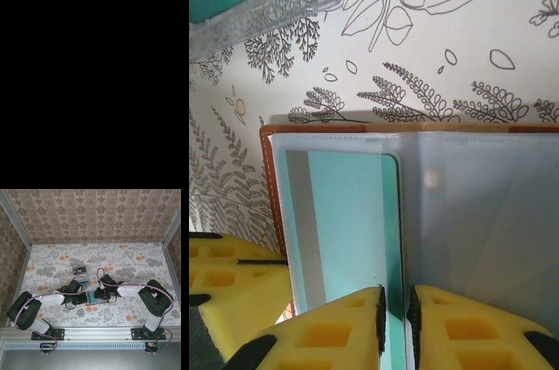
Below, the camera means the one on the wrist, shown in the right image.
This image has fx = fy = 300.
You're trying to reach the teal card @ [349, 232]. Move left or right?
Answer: left
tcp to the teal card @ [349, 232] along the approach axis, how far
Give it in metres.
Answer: 0.016 m
